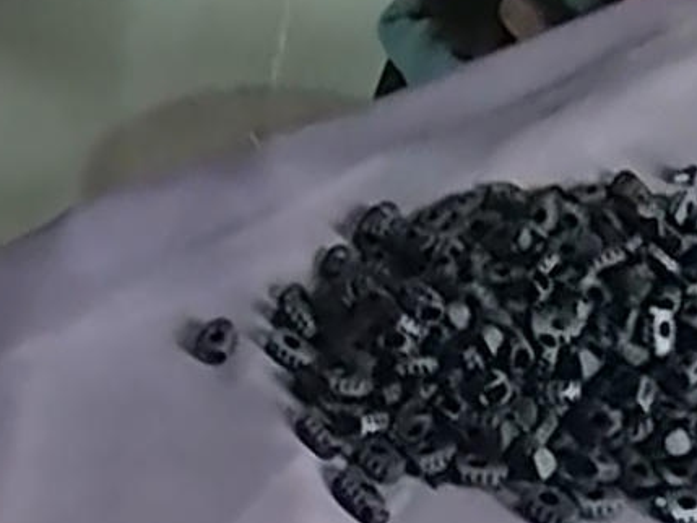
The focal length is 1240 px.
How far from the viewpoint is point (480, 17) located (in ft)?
3.940

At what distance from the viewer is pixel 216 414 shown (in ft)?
1.691

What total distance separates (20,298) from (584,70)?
444 mm

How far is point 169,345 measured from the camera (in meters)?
0.544

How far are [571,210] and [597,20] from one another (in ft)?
0.990

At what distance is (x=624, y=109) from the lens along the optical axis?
2.595 ft

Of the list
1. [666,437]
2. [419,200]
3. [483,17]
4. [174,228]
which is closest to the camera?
[666,437]

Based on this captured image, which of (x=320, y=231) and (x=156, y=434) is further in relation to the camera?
(x=320, y=231)

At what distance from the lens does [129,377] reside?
20.50 inches

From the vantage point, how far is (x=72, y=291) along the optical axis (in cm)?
54.9

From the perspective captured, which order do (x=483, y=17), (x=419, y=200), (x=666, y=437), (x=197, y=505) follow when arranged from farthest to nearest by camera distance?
1. (x=483, y=17)
2. (x=419, y=200)
3. (x=666, y=437)
4. (x=197, y=505)

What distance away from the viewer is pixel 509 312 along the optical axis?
22.03 inches

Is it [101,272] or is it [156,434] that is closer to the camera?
[156,434]

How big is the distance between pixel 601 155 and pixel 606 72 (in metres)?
0.105

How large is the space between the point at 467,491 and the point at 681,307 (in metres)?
0.148

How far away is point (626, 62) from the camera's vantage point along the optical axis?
0.847 meters

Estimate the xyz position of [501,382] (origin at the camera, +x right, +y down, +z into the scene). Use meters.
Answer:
(0.064, 0.051, 0.528)

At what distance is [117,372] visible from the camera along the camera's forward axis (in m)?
0.521

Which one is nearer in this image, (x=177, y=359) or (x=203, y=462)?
(x=203, y=462)

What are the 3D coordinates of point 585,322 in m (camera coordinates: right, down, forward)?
(0.106, 0.027, 0.564)

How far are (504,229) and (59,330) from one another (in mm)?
232

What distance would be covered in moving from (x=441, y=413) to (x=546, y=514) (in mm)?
59

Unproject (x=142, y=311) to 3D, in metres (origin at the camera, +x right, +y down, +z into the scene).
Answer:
(-0.092, 0.022, 0.552)
